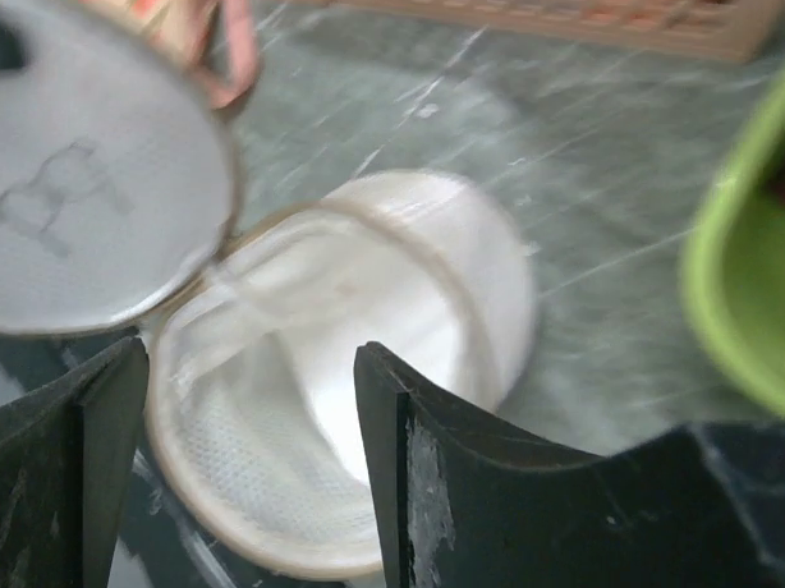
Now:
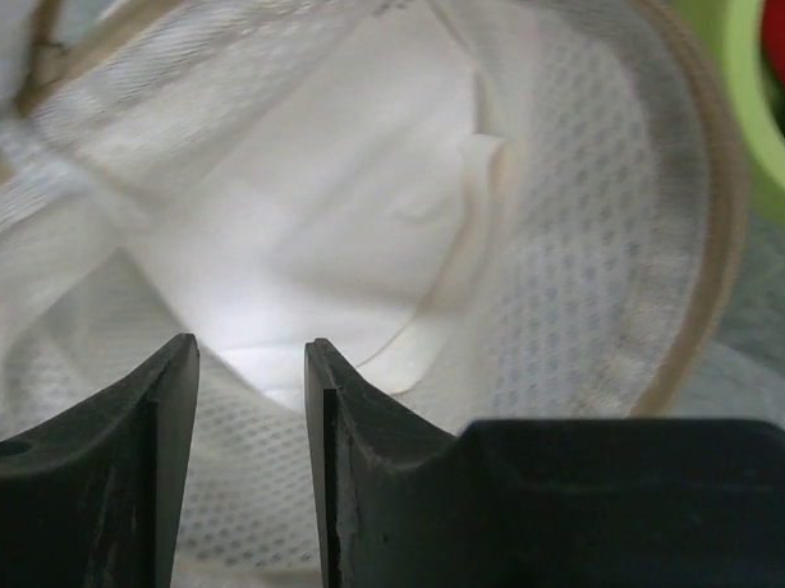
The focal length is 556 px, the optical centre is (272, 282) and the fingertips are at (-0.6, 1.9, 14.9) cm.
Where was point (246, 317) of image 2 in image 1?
[333, 400]
